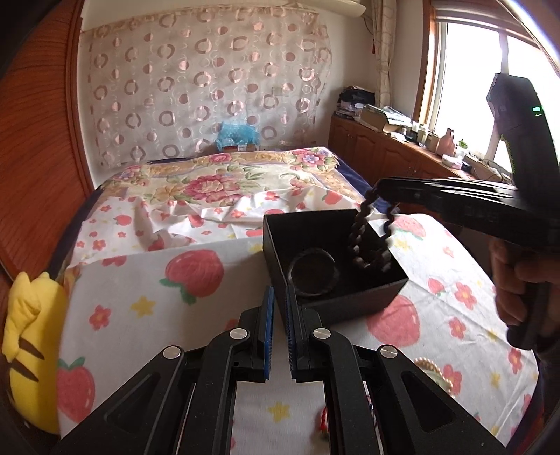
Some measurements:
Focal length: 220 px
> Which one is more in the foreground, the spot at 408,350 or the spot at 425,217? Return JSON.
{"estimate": "spot at 408,350"}
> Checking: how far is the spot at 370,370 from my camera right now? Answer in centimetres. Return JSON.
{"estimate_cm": 6.3}
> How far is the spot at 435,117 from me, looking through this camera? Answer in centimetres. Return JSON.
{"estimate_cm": 134.4}
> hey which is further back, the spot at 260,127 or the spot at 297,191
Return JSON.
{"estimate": "spot at 260,127"}
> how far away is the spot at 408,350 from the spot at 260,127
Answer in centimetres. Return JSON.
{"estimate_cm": 205.0}
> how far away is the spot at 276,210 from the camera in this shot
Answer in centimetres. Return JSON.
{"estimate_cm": 85.2}
